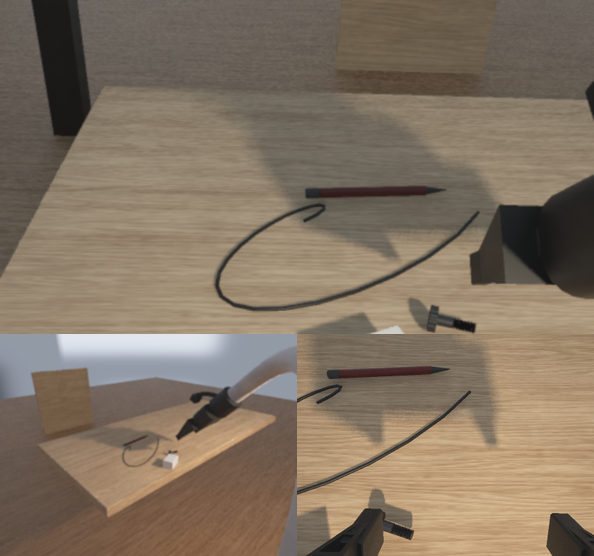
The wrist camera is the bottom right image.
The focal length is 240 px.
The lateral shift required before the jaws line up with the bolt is 0.05 meters to the left.
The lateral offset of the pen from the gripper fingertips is 0.08 meters to the left.
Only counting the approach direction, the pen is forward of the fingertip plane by 0.17 meters.
